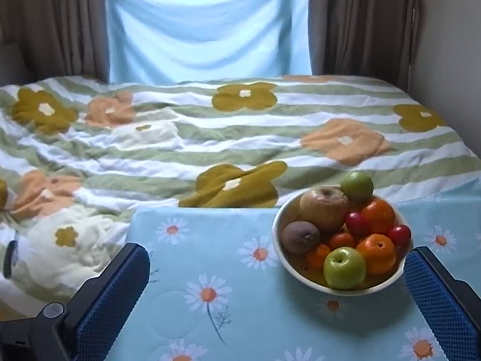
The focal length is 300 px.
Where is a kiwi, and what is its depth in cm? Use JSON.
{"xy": [300, 237], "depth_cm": 37.5}
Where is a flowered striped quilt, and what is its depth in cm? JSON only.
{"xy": [182, 134], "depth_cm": 100.4}
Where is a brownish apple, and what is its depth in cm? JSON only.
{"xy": [324, 207], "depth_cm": 40.3}
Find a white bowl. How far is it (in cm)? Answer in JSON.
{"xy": [294, 267], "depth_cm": 39.0}
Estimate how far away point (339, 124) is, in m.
1.058
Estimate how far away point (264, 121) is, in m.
1.072
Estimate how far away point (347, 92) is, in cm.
128.0
